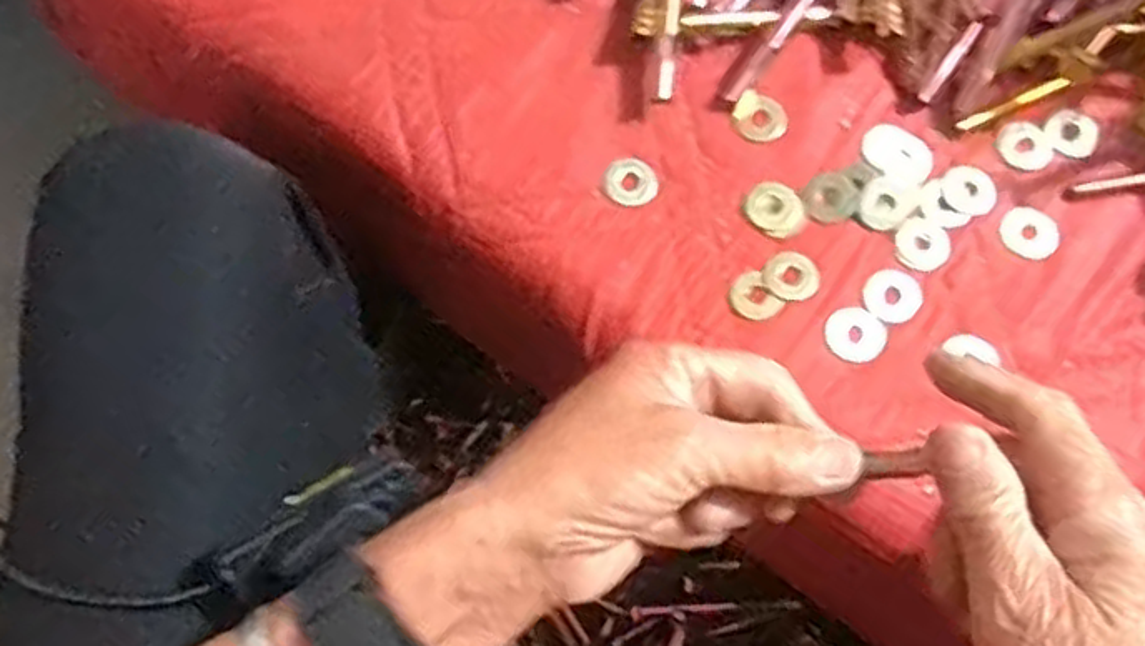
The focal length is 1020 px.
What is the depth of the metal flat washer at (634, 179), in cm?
43.2
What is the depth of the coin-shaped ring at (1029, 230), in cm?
42.4
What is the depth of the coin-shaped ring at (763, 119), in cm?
44.1
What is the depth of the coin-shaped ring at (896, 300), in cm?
41.8
